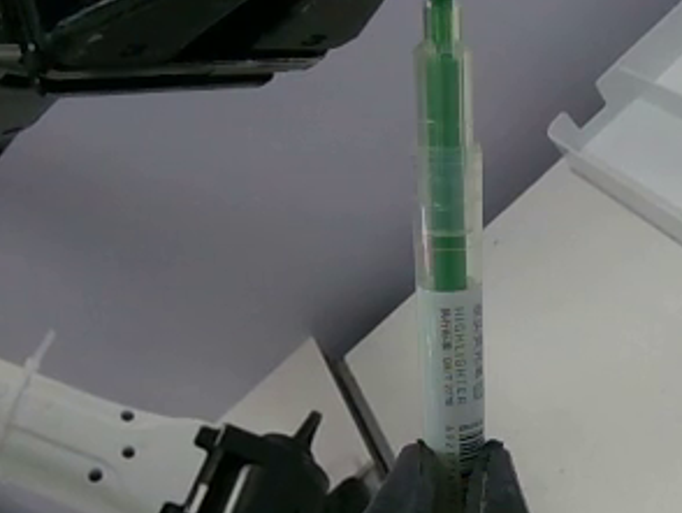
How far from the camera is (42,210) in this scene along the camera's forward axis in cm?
72.1

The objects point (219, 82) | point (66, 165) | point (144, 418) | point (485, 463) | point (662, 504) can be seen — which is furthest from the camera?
point (66, 165)

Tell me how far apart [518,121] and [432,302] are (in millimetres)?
677

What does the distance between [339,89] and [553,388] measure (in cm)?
30.2

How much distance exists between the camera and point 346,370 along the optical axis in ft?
2.48

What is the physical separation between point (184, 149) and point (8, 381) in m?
0.28

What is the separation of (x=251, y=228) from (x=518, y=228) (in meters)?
0.21

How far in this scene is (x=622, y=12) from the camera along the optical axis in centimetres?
76.7

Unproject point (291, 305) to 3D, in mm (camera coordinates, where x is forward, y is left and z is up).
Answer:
(795, 41, -43)

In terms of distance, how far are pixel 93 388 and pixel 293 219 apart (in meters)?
0.22

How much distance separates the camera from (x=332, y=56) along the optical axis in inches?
28.60

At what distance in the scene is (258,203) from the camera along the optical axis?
756mm

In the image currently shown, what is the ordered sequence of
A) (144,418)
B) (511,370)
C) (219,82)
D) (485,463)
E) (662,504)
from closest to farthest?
1. (485,463)
2. (219,82)
3. (662,504)
4. (144,418)
5. (511,370)

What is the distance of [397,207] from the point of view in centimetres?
78.5

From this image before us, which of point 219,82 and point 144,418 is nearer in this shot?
point 219,82

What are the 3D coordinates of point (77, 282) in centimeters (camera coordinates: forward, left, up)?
(74.8, 20.1, -2.2)

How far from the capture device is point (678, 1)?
773 millimetres

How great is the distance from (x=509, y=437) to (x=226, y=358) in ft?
1.01

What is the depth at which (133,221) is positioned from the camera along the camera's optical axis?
740 millimetres

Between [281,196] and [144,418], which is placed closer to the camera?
[144,418]

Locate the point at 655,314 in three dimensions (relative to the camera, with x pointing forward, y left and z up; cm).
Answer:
(55.4, -19.8, -3.6)

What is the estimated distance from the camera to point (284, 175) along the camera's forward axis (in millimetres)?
753

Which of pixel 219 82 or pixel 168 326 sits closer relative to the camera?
pixel 219 82
